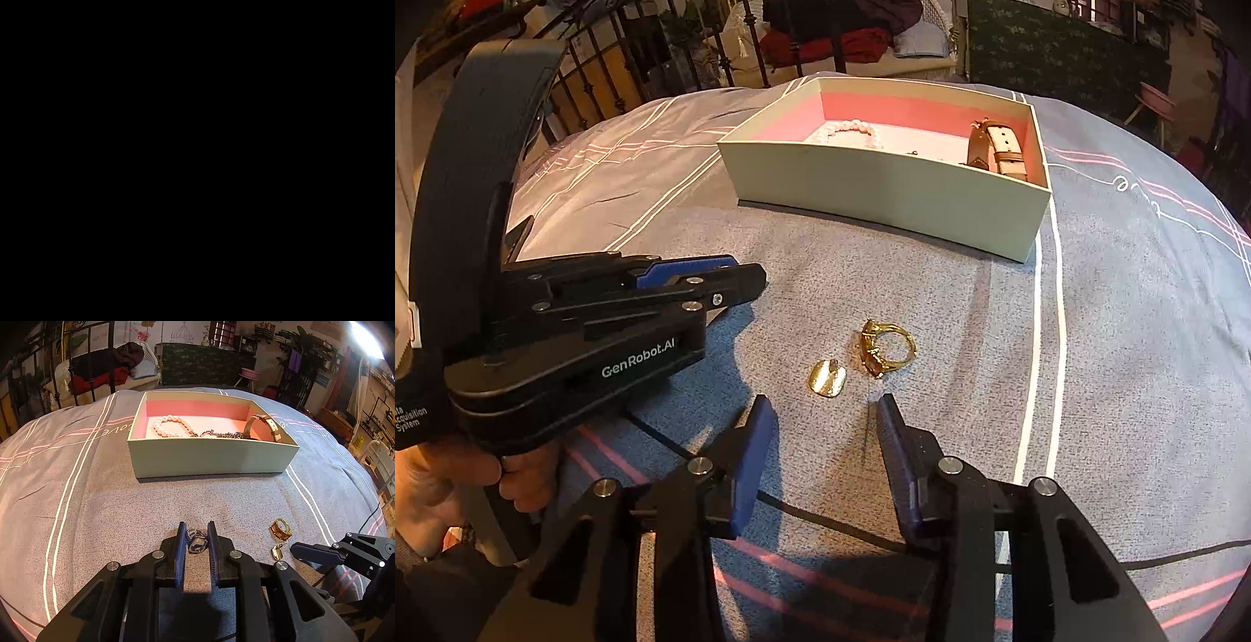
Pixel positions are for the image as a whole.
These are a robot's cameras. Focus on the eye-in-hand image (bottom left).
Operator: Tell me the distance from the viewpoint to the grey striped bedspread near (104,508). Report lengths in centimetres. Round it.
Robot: Around 13 centimetres
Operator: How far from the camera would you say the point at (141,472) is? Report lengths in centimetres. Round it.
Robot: Around 15 centimetres
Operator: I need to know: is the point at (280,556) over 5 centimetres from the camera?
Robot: Yes
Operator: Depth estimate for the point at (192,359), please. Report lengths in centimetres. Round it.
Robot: Around 175 centimetres
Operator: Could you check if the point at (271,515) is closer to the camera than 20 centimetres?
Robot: Yes
